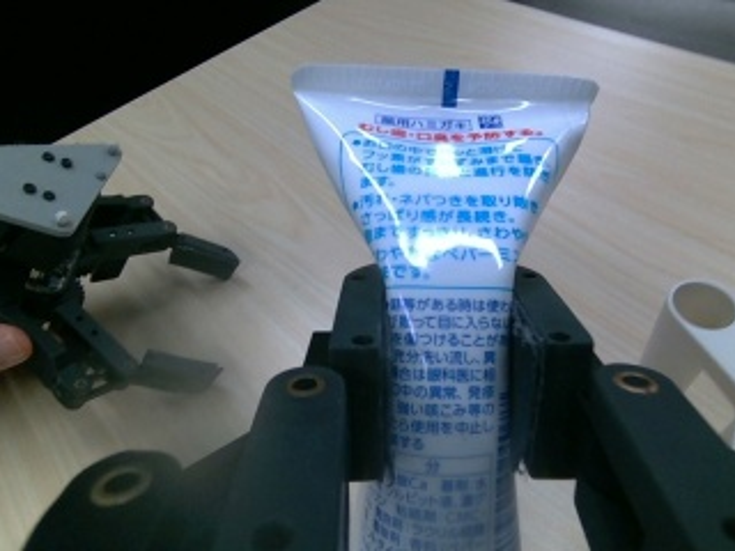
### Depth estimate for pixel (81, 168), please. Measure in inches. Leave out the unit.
9.3

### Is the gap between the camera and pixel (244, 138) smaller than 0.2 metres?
No.

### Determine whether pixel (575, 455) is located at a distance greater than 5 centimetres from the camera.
Yes.

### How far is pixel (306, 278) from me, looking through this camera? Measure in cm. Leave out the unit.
33.1

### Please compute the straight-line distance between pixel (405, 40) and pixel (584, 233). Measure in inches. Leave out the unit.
11.9

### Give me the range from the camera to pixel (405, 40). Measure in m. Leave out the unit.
0.503

